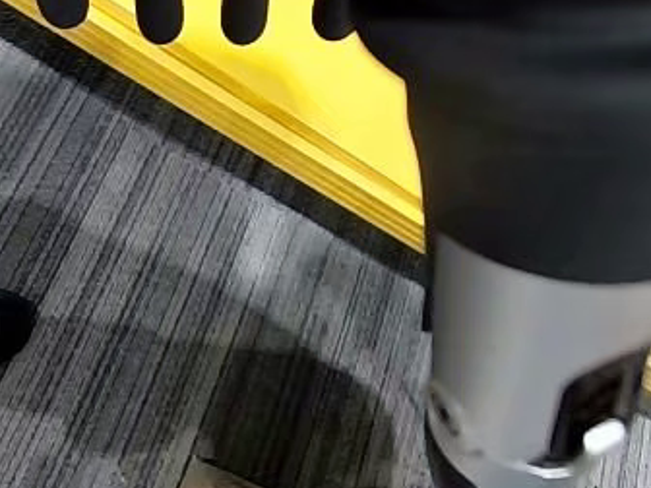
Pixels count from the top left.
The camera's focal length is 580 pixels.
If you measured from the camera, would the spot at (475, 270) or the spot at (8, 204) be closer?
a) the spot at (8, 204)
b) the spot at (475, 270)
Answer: b)
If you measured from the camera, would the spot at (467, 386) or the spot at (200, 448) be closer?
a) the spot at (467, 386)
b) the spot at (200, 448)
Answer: a)
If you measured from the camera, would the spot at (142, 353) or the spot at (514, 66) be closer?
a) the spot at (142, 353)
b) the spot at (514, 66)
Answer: b)
